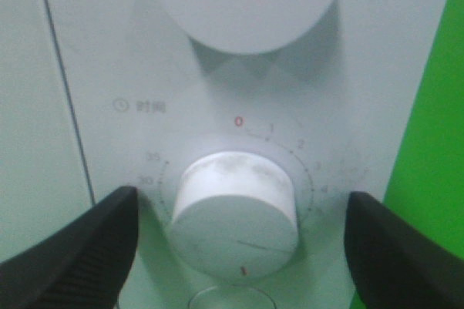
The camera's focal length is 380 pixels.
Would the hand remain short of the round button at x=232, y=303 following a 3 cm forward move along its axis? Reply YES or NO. NO
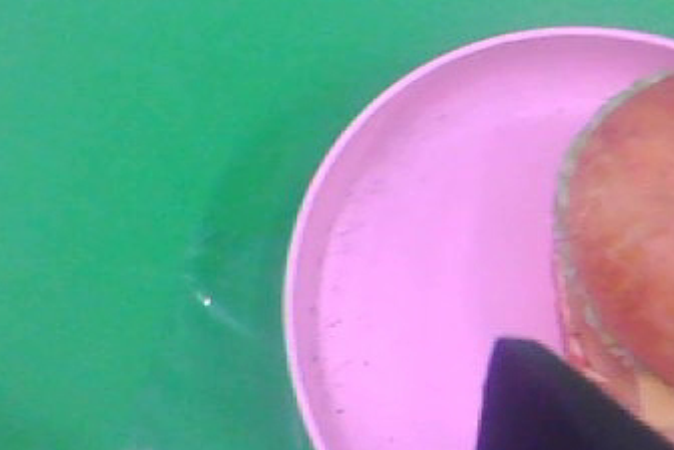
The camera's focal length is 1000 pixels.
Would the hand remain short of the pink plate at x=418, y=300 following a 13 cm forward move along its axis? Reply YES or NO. YES
